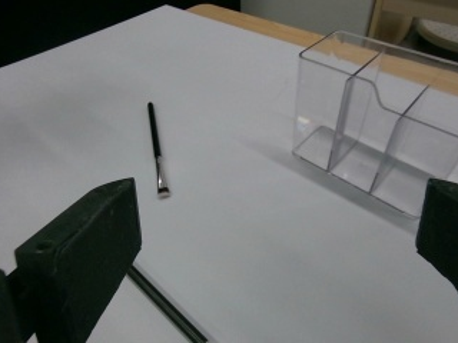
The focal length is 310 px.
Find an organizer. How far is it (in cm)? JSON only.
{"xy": [398, 150], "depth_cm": 22.1}
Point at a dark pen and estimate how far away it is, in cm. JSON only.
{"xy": [162, 186], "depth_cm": 27.6}
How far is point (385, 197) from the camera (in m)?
0.255
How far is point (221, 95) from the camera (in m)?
0.382
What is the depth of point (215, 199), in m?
0.270
